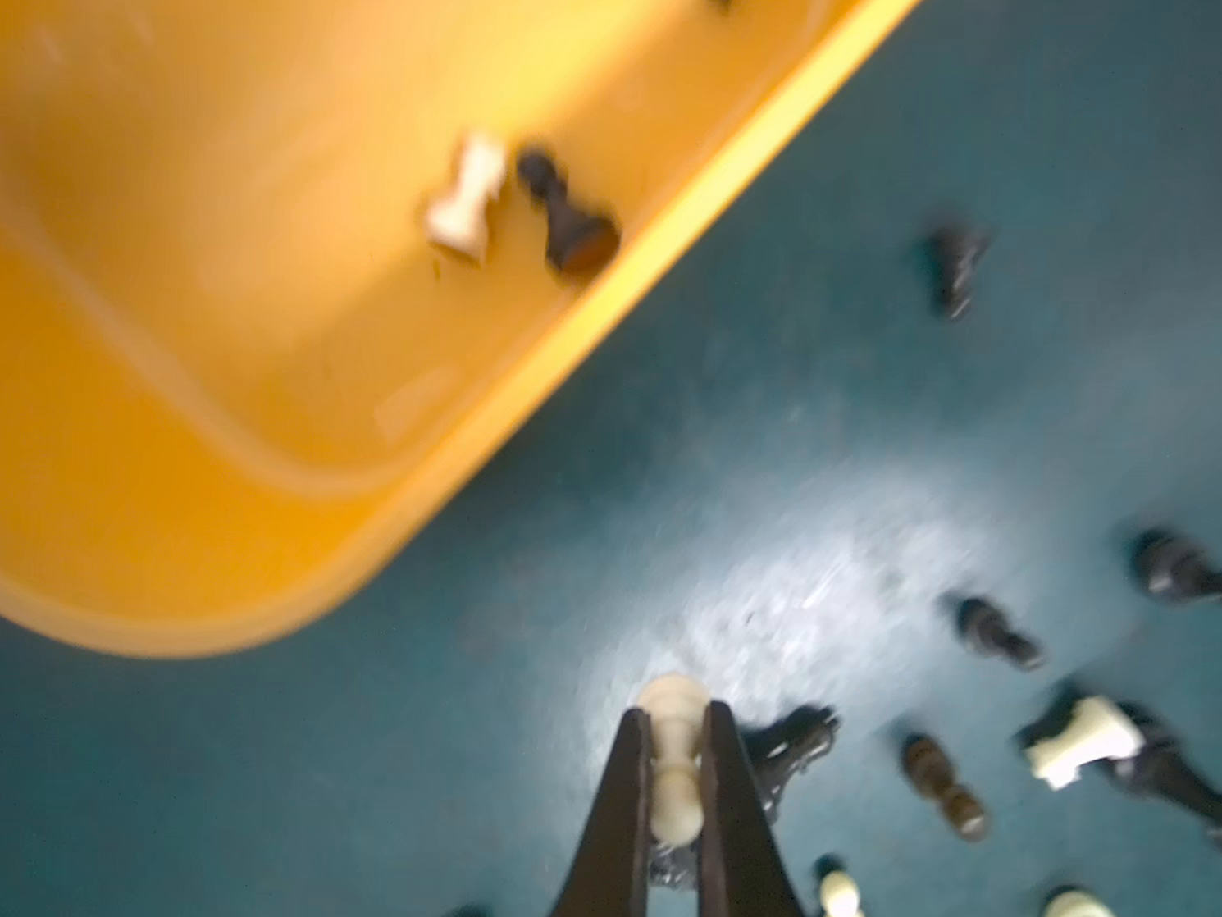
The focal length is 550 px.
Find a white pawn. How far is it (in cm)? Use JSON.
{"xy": [454, 217], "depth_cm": 14.3}
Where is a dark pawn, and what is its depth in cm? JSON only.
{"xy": [930, 768], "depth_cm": 17.4}
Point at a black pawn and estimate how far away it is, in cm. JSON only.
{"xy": [990, 634], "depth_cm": 17.3}
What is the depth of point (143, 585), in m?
0.104
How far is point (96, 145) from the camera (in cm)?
14.5
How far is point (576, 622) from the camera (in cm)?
16.9
